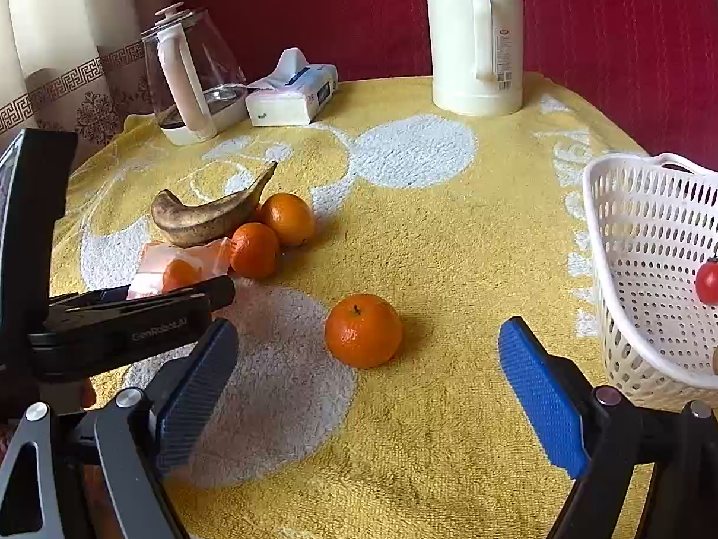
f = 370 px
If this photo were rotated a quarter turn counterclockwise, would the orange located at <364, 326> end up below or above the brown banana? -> above
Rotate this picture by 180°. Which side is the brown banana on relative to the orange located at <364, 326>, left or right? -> right
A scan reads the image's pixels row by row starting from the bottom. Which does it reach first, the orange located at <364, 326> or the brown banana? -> the orange
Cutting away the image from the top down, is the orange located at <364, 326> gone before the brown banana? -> no
